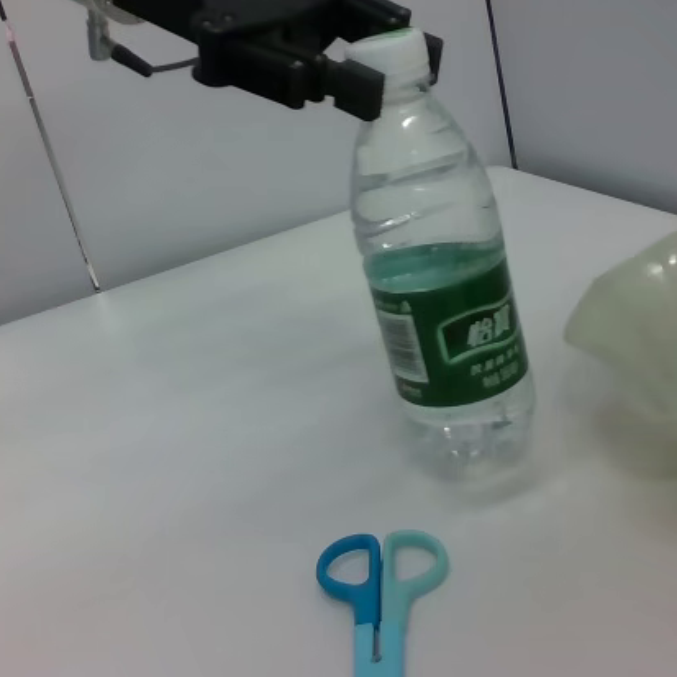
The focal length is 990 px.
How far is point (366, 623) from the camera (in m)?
0.371
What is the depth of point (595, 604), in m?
0.363
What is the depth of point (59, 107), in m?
0.805
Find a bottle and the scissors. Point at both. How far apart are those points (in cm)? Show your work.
Bottle: at (427, 222), depth ≈ 39.2 cm
Scissors: at (379, 602), depth ≈ 38.3 cm
Gap across the image ≈ 14.8 cm
Depth gap = 39.2 − 38.3 = 0.9 cm
Total distance = √(gap across the image² + depth gap²) = √(14.8² + 0.9²) = 14.8 cm
